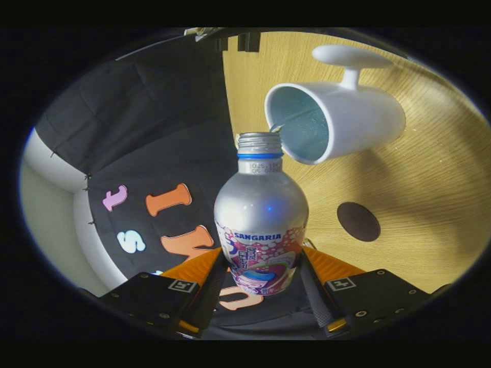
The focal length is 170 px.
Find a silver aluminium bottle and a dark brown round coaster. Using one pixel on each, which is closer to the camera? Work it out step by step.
Silver aluminium bottle: pixel (260, 206), depth ≈ 9.0 cm
Dark brown round coaster: pixel (358, 221), depth ≈ 20.4 cm
Compare the depths: 9.0 < 20.4
Closer: silver aluminium bottle
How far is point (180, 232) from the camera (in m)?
0.67
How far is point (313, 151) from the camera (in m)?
0.11
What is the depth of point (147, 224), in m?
0.64
